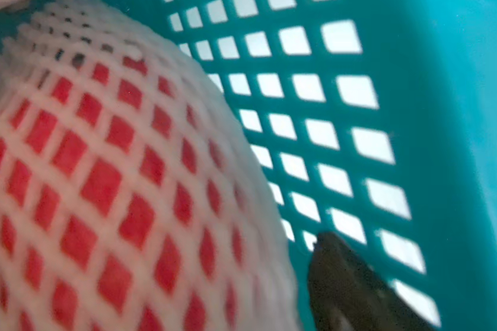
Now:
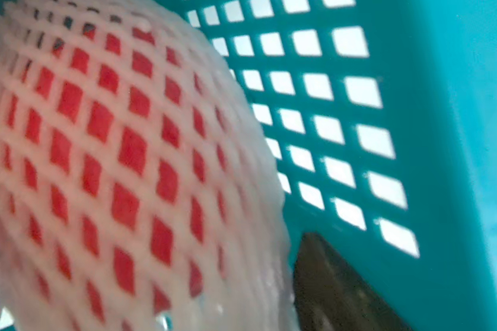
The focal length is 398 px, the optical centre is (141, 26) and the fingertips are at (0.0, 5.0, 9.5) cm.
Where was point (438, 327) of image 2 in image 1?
out of view
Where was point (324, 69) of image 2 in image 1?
[328, 116]
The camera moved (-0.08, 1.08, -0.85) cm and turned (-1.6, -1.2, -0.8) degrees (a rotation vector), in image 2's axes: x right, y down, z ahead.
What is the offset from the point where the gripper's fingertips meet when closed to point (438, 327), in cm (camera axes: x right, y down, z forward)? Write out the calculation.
Match in image 1: out of view, so can't triangulate
Estimated depth: about 8.6 cm
Right of the camera: about 6.4 cm
Down from the camera: about 6.1 cm
From the fingertips = (right, down, depth) - fingertips = (6.4, 6.1, 8.6) - (0.0, 5.0, 9.5) = (6.4, 1.1, -0.9) cm
Between the fingers? no
